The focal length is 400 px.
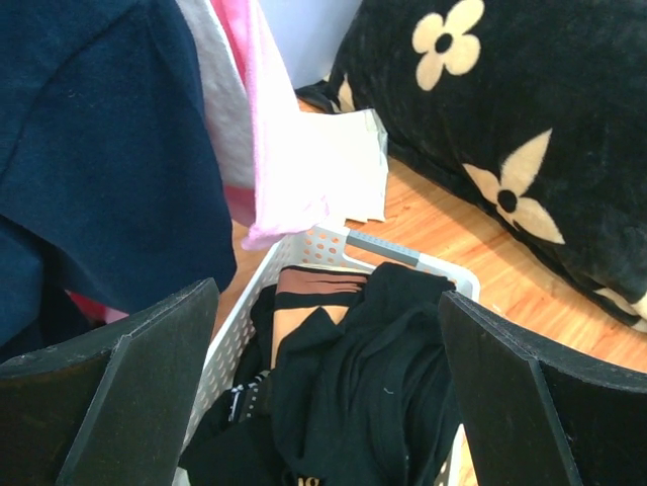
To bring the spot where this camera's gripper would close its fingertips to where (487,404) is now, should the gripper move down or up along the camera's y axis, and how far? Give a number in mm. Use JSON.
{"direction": "down", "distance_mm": 23}

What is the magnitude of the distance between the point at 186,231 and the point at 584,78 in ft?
1.45

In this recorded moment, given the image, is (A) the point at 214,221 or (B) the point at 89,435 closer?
(B) the point at 89,435

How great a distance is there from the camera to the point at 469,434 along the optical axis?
116 mm

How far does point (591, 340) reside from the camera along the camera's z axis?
0.47 m

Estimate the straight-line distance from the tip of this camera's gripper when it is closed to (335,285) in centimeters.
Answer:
20.3

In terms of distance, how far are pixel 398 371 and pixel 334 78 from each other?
0.57m

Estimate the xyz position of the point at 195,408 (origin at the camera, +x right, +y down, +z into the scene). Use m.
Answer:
(-0.108, 0.131, 0.317)

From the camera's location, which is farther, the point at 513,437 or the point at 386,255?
the point at 386,255

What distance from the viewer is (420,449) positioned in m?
0.27

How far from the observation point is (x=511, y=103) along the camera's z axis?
465 millimetres

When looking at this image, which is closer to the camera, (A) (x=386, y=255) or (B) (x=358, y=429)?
(B) (x=358, y=429)

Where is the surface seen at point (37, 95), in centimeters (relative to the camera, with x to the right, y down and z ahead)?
(-9.6, -4.9, 12.8)

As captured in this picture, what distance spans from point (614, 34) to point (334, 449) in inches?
18.86

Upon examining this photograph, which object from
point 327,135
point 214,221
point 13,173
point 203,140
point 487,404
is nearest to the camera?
point 487,404

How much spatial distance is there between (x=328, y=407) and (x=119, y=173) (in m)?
0.19

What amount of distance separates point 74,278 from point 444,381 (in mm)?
250

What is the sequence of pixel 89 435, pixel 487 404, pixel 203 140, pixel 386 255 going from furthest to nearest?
pixel 386 255 > pixel 203 140 > pixel 487 404 > pixel 89 435

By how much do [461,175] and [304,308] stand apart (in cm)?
38.3

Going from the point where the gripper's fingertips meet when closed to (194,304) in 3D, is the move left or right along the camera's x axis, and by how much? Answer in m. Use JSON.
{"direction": "left", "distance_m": 0.042}

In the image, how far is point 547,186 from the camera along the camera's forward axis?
0.47m

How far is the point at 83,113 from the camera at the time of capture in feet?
0.45

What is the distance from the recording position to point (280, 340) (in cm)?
30.0

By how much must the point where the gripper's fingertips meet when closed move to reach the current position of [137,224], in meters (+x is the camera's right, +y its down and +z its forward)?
(-0.086, -0.029, 0.028)

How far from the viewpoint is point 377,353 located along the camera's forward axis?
296mm

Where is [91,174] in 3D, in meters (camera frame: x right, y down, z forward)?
(-0.093, -0.028, 0.153)

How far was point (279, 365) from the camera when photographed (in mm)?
268
